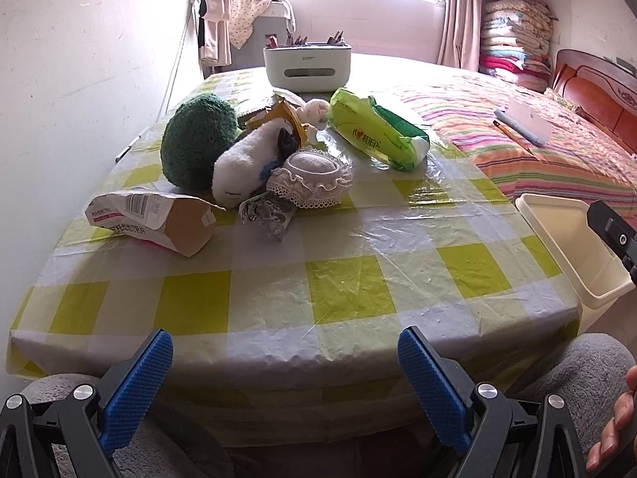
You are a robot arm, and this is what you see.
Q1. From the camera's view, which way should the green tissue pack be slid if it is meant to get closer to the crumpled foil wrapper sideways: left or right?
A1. Left.

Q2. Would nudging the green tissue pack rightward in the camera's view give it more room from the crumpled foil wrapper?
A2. Yes.

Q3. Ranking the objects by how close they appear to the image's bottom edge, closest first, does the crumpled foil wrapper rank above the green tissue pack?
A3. Yes.

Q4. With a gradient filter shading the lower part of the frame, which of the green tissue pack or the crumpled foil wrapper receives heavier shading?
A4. The crumpled foil wrapper.

